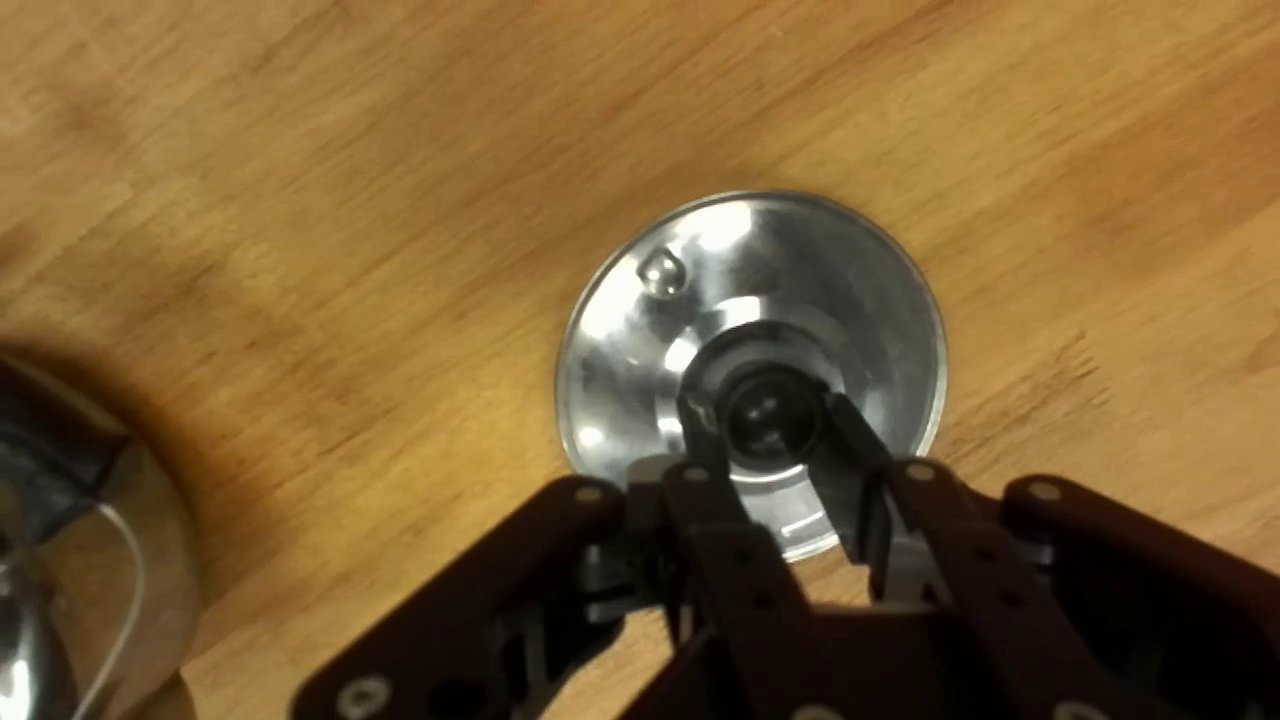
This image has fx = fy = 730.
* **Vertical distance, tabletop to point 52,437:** 6.3 cm
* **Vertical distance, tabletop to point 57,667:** 5.8 cm
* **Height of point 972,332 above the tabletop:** 0.0 cm
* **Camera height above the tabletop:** 18.0 cm
